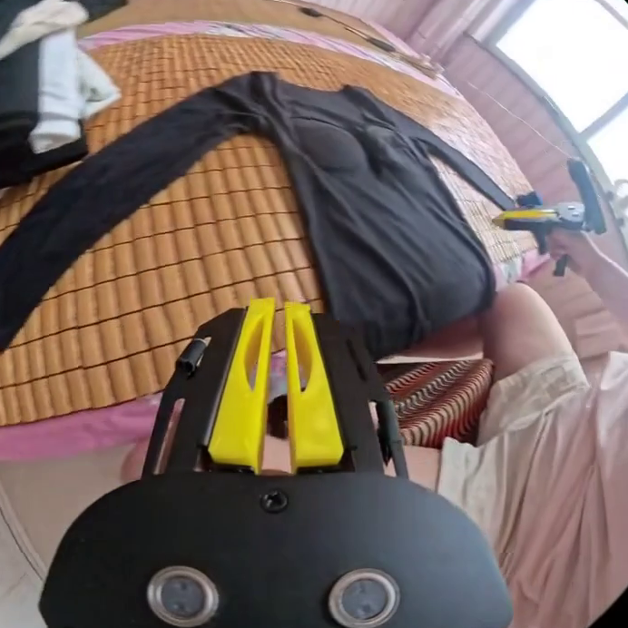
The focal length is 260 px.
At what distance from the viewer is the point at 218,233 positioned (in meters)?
0.281

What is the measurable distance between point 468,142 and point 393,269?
2.549 feet

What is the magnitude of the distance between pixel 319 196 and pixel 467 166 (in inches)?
22.09

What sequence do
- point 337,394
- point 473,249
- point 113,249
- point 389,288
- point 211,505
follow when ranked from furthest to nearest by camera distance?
point 473,249, point 389,288, point 113,249, point 337,394, point 211,505

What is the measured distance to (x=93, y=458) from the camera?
0.620ft

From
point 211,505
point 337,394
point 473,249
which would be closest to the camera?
point 211,505

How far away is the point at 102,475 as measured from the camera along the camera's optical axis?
0.188m

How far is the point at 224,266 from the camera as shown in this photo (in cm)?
27.6

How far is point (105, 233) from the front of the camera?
0.227m

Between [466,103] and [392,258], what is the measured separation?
141.0 cm

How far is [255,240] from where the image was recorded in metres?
0.297

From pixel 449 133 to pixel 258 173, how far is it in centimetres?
73.5

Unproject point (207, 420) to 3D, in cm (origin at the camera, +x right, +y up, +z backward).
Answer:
(-3.0, -3.1, -6.6)

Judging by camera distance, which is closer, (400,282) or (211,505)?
(211,505)

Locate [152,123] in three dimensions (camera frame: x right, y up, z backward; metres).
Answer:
(-0.242, 0.295, -0.275)

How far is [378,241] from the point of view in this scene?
0.366m

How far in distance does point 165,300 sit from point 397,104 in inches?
31.14

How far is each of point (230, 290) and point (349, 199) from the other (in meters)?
0.231

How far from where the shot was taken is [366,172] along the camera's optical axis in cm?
39.5

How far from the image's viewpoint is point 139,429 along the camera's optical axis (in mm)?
220

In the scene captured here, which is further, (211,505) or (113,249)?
(113,249)

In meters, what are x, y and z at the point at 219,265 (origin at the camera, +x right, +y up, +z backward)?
(-0.107, 0.055, -0.273)

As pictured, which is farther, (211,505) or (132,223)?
(132,223)
